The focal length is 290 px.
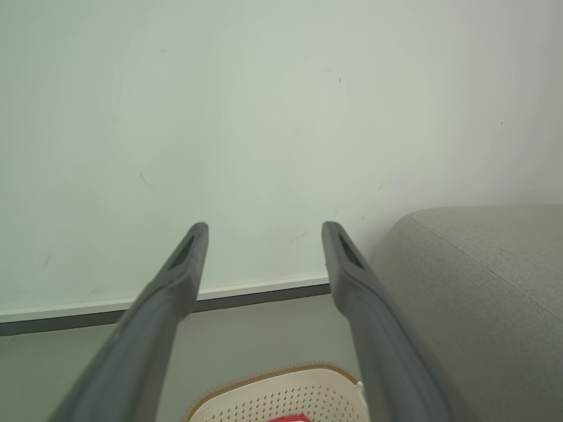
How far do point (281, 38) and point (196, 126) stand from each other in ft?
0.730

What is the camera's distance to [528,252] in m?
0.514

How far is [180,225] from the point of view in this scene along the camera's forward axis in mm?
595

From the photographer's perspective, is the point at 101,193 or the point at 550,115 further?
the point at 550,115

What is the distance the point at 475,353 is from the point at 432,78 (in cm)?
58.0

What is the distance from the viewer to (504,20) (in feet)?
2.252

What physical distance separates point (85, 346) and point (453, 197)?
40.23 inches

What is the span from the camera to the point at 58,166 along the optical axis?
469 mm

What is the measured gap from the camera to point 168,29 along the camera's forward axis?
0.460m

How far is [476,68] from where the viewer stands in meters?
0.717

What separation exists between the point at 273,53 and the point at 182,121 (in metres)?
0.209

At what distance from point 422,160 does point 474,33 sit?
0.299 m

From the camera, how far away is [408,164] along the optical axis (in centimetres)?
76.2

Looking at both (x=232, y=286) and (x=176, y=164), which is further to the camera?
(x=232, y=286)

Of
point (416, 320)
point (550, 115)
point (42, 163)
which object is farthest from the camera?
point (550, 115)

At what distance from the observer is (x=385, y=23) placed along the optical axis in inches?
23.27

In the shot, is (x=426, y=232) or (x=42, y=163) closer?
(x=42, y=163)

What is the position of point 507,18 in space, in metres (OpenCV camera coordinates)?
(0.526, -0.449, 0.687)

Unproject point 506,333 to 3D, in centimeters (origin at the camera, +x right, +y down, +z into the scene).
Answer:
(34.7, 19.0, 44.4)

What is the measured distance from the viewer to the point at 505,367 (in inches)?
17.15

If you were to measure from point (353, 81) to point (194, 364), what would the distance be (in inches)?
26.76

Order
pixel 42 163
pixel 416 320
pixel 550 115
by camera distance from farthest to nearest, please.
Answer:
pixel 550 115 > pixel 416 320 > pixel 42 163

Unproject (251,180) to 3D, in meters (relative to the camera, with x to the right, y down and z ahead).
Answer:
(-0.065, -0.065, 0.617)
